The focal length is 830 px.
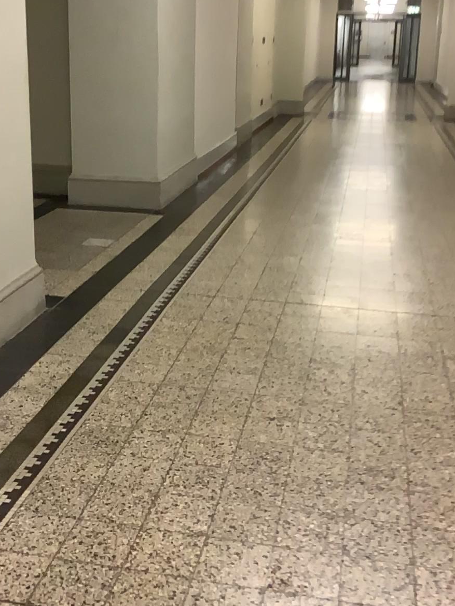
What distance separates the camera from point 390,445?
3.11 metres

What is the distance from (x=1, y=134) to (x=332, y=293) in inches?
80.2

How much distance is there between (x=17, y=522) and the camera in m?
2.58

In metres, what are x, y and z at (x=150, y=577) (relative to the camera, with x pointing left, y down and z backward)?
(0.21, 0.75, -2.36)

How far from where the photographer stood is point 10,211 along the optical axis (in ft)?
13.0

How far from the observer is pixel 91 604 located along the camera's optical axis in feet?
7.39

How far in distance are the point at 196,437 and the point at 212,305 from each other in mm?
1471

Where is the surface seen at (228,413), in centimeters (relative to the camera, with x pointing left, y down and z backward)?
(0, 43, -332)

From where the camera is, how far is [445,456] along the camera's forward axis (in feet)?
9.98

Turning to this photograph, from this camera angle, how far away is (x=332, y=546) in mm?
2526

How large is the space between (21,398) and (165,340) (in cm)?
86

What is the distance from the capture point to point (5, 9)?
12.0 feet

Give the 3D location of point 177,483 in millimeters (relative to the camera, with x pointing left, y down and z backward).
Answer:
(168, 596, -2824)

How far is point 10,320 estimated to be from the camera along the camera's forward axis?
13.3 ft

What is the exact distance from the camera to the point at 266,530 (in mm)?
2589
